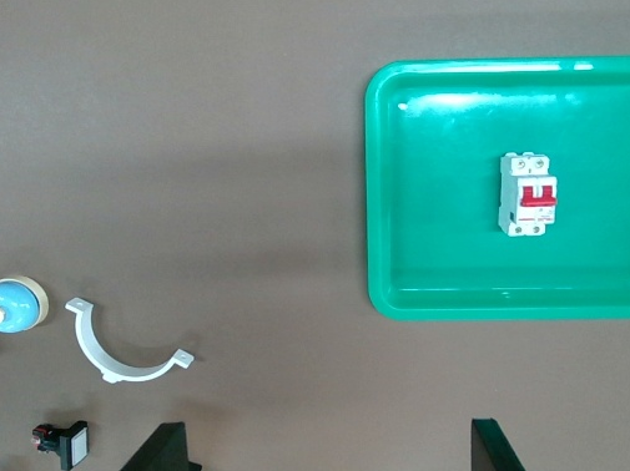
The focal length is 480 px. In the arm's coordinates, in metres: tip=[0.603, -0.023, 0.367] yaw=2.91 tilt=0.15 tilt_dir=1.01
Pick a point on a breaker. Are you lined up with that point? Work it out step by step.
Breaker: at (528, 192)
Going straight down, the gripper lands at: (364, 220)
Offset right in the picture ≈ 0.153 m
Offset up in the picture ≈ 0.039 m
Picture right, in the arm's axes = (cos(yaw), sin(yaw)) = (cos(2.91), sin(2.91)) = (-0.973, 0.230)
Picture up, in the arm's axes = (-sin(yaw), cos(yaw)) = (-0.230, -0.973)
Move = offset right × picture right + offset up × picture up = 0.153 × (-0.973, 0.230) + 0.039 × (-0.230, -0.973) = (-0.158, -0.003) m
Target = tip + move = (0.603, -0.023) + (-0.158, -0.003) = (0.445, -0.026) m
Distance to move = √((-0.158)² + (-0.003)²) = 0.158 m
Lined up (within 0.02 m)? 0.158 ≥ 0.02, so no
